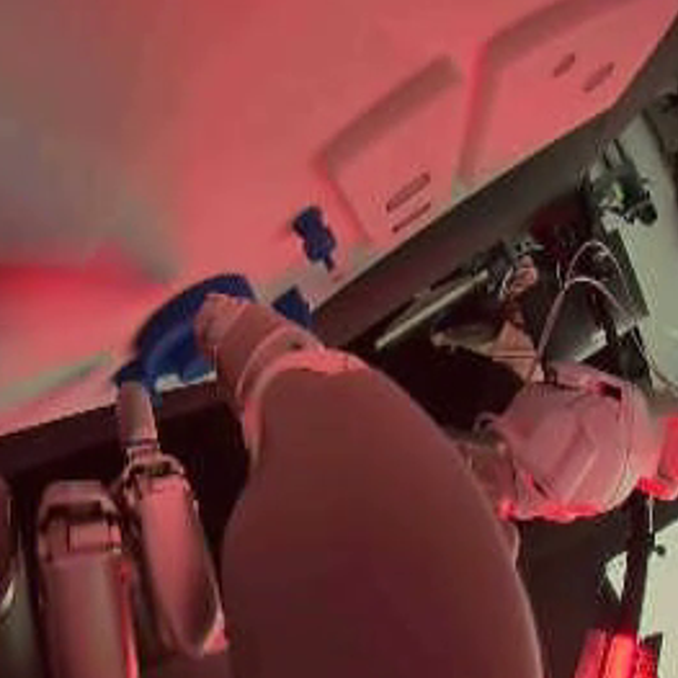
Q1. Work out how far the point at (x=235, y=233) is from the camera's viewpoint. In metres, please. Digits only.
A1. 0.122

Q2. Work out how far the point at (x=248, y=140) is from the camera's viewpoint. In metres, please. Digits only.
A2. 0.084

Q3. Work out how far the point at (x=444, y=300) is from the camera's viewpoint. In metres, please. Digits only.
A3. 1.533

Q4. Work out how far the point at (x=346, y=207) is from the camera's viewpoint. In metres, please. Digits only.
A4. 0.162

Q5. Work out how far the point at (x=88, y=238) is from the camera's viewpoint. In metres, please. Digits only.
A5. 0.072

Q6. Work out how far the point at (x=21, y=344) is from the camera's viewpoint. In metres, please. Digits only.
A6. 0.079

